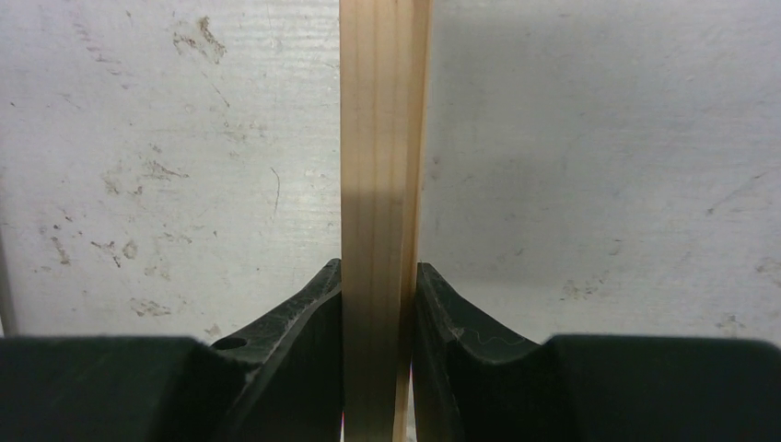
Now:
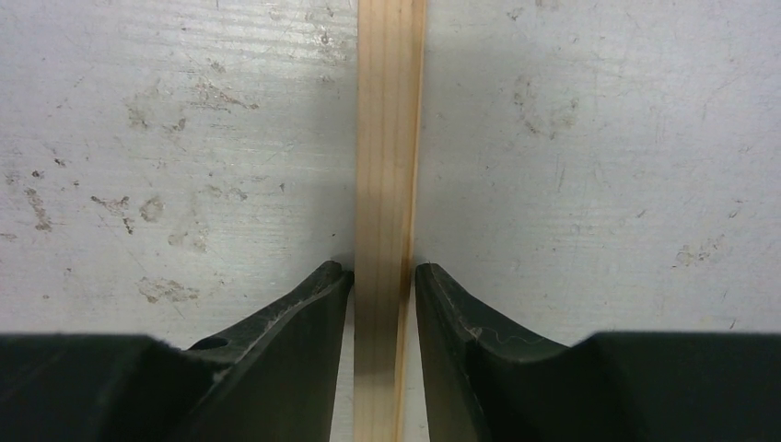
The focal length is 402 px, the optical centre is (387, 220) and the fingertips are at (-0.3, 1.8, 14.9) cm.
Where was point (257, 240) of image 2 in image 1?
[204, 272]
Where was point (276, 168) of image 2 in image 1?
[208, 219]
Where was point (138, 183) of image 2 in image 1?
[118, 232]
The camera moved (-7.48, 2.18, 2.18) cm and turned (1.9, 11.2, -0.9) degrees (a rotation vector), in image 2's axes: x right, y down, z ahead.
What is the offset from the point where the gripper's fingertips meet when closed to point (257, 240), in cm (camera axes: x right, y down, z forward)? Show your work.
Match in image 1: (204, 272)
Lens distortion: small
Without the rotation = (204, 272) rotated by (-1.9, -11.2, 0.9) degrees = (96, 289)
Shift in x = 96 - 257 = -161 px
Pixels from centre = 96 - 387 = -291 px
Depth = (focal length * move right - pixels from centre * move ahead) / shift = (402 * (-7.48) - (-291) * 2.18) / (-161) = (-3006.96 - (-634.38)) / (-161) = -2372.58 / (-161) = 14.7 cm
Right of the camera = (x - centre x) * depth / focal length = (257 - 387) * 14.7 / 402 = -4.8 cm
Down from the camera = (y - centre y) * depth / focal length = (240 - 220) * 14.7 / 402 = 0.7 cm
Offset = (right, down, depth) - fingertips = (-4.8, 0.7, 14.7) - (-0.3, 1.8, 14.9) = (-4.5, -1.1, -0.2) cm
Between the fingers? maybe
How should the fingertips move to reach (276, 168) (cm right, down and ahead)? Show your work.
Match in image 1: (208, 219)
Lens distortion: small
Without the rotation = (208, 219) rotated by (-1.9, -11.2, 0.9) degrees = (103, 229)
Shift in x = 103 - 276 = -173 px
Pixels from centre = 103 - 387 = -284 px
Depth = (focal length * move right - pixels from centre * move ahead) / shift = (402 * (-7.48) - (-284) * 2.18) / (-173) = (-3006.96 - (-619.12)) / (-173) = -2387.84 / (-173) = 13.8 cm
Right of the camera = (x - centre x) * depth / focal length = (276 - 387) * 13.8 / 402 = -3.8 cm
Down from the camera = (y - centre y) * depth / focal length = (168 - 220) * 13.8 / 402 = -1.8 cm
Offset = (right, down, depth) - fingertips = (-3.8, -1.8, 13.8) - (-0.3, 1.8, 14.9) = (-3.5, -3.6, -1.1) cm
Between the fingers? no
